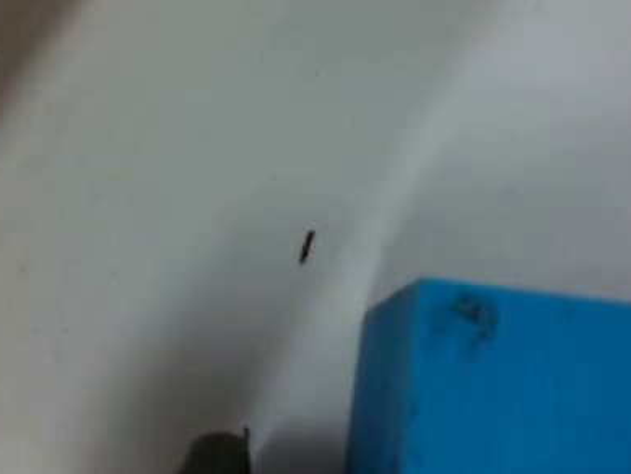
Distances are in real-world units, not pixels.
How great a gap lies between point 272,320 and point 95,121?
1.42 inches

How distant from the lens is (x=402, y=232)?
0.133 metres

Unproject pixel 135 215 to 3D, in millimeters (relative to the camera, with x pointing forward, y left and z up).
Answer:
(132, 24, 3)

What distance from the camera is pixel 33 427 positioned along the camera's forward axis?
0.417ft

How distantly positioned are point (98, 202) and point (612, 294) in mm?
69

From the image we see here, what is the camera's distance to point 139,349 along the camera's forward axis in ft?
0.424

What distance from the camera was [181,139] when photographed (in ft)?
0.439

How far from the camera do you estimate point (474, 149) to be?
13.5cm

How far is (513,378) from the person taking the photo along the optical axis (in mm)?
82

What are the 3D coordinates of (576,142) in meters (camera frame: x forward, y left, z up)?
(0.136, -0.035, 0.013)

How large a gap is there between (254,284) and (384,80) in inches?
1.31

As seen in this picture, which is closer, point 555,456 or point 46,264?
point 555,456

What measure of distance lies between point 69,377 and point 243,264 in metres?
0.027

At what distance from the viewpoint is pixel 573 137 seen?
136 mm

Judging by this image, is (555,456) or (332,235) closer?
(555,456)

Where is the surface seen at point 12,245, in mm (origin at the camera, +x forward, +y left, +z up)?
(130, 40, -1)

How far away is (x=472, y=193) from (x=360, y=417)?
3.7 cm

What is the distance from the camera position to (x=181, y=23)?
136 mm

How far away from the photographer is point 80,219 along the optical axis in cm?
13.1

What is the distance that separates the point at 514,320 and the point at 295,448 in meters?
0.053
